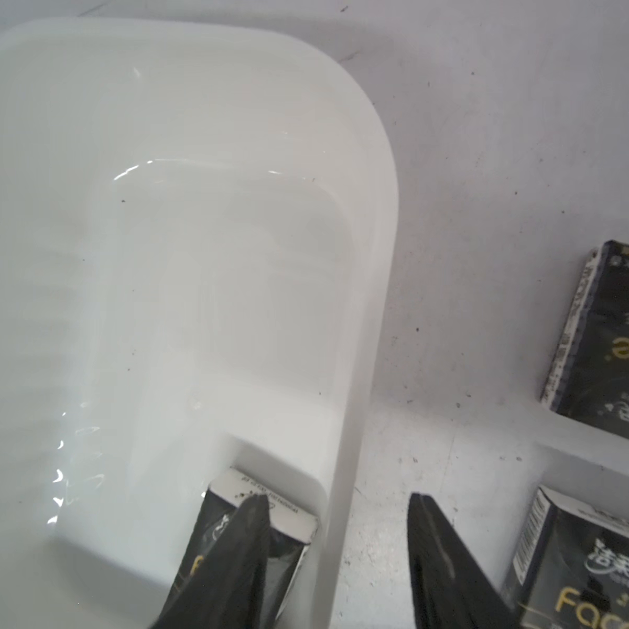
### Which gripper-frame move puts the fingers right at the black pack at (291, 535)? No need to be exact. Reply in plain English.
20 mm to the left, 48 mm down and 26 mm forward to reach the black pack at (291, 535).

